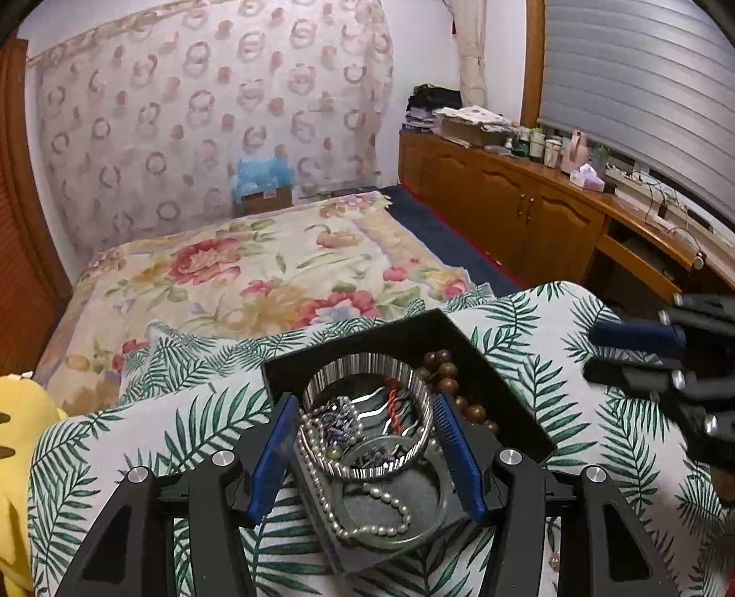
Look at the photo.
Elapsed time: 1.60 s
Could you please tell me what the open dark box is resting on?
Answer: A white leaf-print cloth
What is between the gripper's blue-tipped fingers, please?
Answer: A silver-coloured bangle
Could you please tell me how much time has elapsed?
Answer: The elapsed time is 1.60 s.
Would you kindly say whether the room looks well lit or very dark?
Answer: Well lit
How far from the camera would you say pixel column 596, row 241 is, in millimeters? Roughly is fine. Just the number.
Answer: 956
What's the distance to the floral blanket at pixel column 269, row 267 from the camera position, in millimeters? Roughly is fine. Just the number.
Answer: 889
